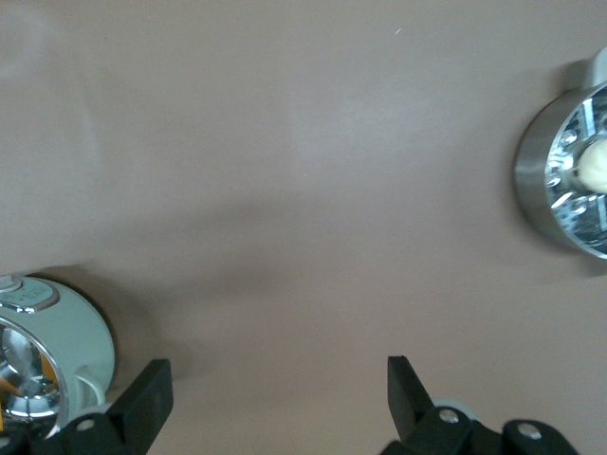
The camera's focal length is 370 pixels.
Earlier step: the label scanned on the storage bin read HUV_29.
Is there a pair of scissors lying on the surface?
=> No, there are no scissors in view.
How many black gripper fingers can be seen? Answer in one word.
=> Two
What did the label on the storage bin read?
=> The label on the storage bin read HUV_29.
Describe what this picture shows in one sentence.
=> Two black gripper fingers reach in from the bottom over a plain greyish-beige surface, with a pale green rounded object with a shiny inside at the left and a round metallic object with a white centre at the right edge.
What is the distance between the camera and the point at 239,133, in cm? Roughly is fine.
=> 53 cm.
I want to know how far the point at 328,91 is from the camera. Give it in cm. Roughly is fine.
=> 52 cm.
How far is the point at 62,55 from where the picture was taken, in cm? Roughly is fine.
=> 51 cm.
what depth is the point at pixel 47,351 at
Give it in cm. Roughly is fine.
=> 45 cm.
